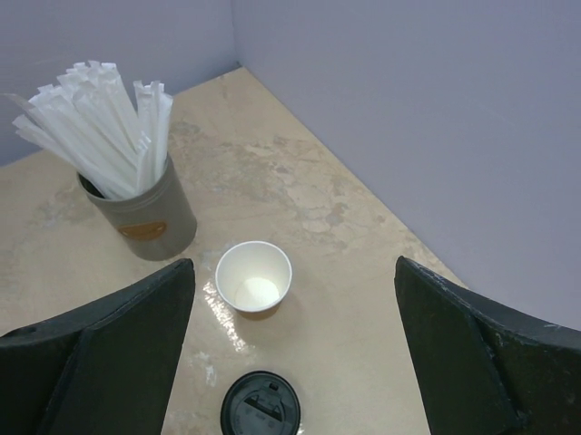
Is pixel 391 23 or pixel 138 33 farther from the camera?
pixel 138 33

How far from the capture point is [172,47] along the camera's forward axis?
2.182 feet

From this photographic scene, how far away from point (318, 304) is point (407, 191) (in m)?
0.208

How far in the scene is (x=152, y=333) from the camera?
10.5 centimetres

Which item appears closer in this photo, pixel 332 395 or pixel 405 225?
pixel 332 395

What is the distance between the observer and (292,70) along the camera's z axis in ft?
2.008

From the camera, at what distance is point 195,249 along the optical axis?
0.529 m

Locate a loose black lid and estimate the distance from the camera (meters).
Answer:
[262, 408], 0.417 meters

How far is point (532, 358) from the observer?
0.204ft

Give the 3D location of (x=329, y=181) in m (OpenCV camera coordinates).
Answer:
(0.053, -0.070, 0.602)

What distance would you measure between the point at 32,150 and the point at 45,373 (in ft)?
2.387

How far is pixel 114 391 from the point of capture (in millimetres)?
84

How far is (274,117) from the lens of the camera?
2.215 ft

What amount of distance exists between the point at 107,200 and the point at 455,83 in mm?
394

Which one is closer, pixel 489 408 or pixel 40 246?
pixel 489 408

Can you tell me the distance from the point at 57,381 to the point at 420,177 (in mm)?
480

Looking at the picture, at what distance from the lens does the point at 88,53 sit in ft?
1.915

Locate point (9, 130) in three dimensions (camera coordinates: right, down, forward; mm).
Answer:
(-482, -156, 589)

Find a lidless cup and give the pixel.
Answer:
[254,279]
